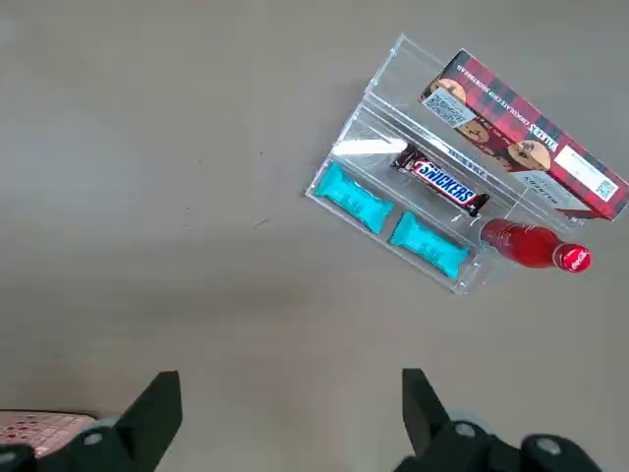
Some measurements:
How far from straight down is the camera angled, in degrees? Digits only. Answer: 8
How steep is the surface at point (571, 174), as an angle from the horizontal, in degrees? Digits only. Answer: 2
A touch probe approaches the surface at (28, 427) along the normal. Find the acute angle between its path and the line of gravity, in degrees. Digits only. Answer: 77
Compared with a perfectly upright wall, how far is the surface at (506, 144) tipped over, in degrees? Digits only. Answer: 0
